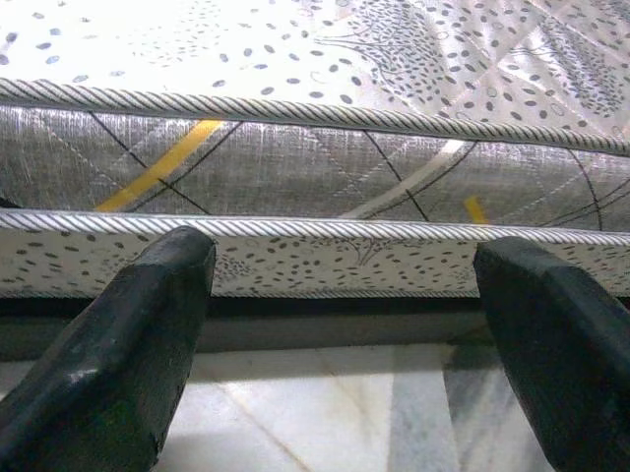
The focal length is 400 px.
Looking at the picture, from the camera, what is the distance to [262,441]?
516mm

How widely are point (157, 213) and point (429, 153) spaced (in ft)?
0.54

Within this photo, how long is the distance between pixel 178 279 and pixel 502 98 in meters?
0.27

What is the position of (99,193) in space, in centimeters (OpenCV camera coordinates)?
(-11.8, -2.1, 21.7)

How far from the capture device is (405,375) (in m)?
0.60

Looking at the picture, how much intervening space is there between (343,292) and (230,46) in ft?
0.76

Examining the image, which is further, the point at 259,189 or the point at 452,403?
the point at 452,403

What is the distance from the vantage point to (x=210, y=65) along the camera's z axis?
0.737 feet

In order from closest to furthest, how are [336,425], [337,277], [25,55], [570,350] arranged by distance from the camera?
[570,350] < [25,55] < [337,277] < [336,425]

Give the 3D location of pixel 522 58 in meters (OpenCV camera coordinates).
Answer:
(0.153, -0.129, 0.299)

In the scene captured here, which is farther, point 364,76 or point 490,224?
point 490,224

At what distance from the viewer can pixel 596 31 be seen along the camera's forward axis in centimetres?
34.3

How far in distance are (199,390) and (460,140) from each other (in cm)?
45.8

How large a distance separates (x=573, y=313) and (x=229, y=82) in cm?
20.5

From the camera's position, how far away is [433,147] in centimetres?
23.9

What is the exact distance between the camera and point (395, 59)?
0.862ft

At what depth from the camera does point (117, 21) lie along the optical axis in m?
0.23

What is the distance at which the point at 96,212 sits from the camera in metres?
0.23

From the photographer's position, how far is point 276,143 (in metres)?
0.22

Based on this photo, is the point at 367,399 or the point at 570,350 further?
the point at 367,399

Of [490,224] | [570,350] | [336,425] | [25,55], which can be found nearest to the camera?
[570,350]

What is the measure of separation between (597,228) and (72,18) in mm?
375

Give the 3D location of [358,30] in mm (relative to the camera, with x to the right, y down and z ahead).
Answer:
(28, -136, 271)
